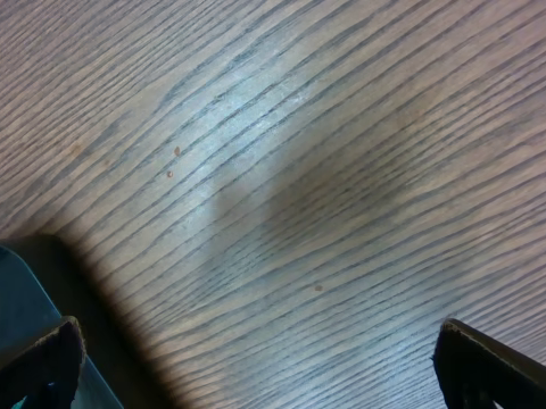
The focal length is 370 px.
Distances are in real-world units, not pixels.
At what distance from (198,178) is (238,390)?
0.14m

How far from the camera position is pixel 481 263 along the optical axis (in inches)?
8.35

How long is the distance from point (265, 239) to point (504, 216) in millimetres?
133

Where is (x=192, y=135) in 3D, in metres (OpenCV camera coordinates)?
(-0.045, -0.039, 0.207)

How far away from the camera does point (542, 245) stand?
20.9 centimetres

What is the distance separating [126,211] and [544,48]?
0.790 feet

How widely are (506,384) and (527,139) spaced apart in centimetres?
17.1

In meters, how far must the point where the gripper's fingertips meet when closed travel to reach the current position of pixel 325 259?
0.13

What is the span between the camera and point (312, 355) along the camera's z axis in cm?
22.8

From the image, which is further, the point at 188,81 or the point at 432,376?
the point at 432,376

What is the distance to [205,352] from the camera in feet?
0.76

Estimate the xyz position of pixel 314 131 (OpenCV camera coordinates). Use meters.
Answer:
(0.022, -0.040, 0.203)

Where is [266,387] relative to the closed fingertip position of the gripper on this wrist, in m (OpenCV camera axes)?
(0.000, 0.082, 0.139)

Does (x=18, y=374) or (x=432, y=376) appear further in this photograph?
(x=432, y=376)

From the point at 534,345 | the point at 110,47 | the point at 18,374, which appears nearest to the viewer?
the point at 18,374

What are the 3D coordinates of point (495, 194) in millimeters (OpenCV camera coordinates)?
(121, -5, 205)

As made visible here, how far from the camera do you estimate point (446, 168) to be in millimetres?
204

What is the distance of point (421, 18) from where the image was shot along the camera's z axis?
19.0 cm

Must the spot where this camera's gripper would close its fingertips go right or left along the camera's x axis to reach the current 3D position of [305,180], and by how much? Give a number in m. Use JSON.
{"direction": "right", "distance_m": 0.022}

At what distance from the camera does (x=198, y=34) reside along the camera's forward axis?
0.20 m

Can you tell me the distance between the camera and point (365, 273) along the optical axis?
0.22 meters

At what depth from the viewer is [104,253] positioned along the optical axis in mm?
222

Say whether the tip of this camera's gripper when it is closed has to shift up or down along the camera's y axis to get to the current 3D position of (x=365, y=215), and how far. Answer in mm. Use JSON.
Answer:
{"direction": "up", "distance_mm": 28}

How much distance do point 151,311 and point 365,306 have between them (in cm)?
13.1

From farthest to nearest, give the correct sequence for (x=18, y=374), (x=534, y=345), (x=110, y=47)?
1. (x=534, y=345)
2. (x=110, y=47)
3. (x=18, y=374)

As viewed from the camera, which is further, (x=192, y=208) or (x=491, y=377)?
(x=192, y=208)

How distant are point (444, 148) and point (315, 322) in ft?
0.40
